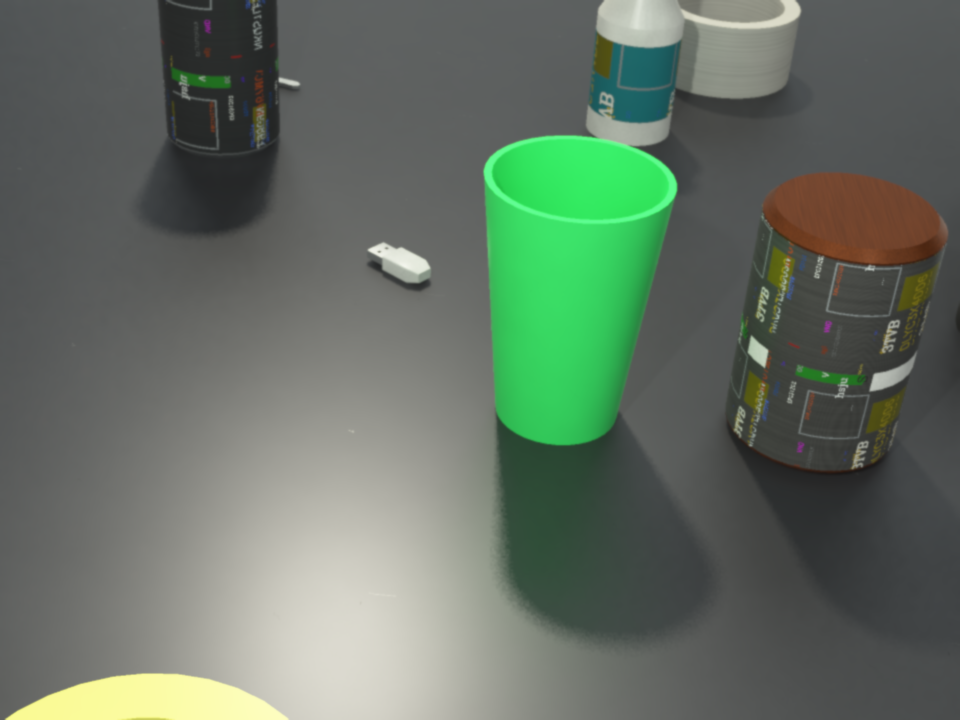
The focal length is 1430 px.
### Distance, the point at 341,215 to the plug at 400,263, in centimetres?
7.3 centimeters

### What's the depth to the plug at 400,263, in centimetres?
72.3 centimeters

### How do the point at 609,313 and the point at 341,215 compare, which is closer to the camera?
The point at 609,313

